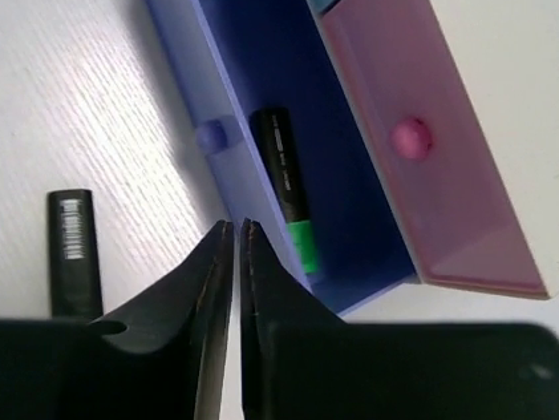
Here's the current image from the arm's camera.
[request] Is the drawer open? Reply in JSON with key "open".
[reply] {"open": true}
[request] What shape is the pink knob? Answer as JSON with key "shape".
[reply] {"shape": "round"}
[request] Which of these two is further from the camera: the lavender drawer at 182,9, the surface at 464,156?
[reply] lavender drawer at 182,9
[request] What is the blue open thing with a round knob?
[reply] A drawer
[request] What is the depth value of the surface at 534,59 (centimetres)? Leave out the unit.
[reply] 21.8
